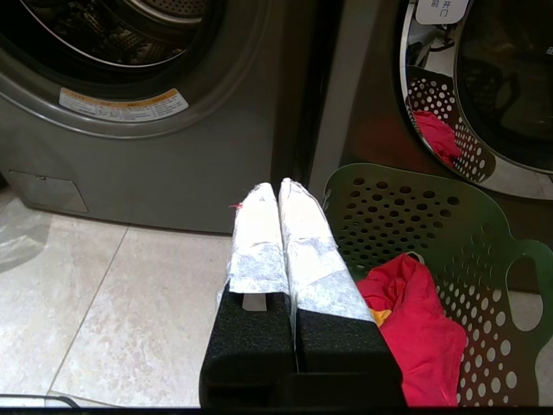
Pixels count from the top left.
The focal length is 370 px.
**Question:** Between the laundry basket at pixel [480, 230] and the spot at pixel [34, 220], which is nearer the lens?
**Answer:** the laundry basket at pixel [480, 230]

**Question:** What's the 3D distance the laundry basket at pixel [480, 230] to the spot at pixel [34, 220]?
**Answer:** 101.0 cm

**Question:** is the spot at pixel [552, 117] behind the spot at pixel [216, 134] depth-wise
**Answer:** no

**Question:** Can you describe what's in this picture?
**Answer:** A gripper with two tape-wrapped fingers is held in front of two front-loading machines, beside a green basket with red fabric in it.

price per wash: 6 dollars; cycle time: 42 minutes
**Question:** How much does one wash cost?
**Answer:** One wash costs 6 dollars.

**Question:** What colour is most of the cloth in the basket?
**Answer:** Bright red

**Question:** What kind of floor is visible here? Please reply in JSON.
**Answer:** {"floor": "light-coloured tiles"}

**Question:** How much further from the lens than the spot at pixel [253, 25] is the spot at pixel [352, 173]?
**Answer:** 11.4 cm

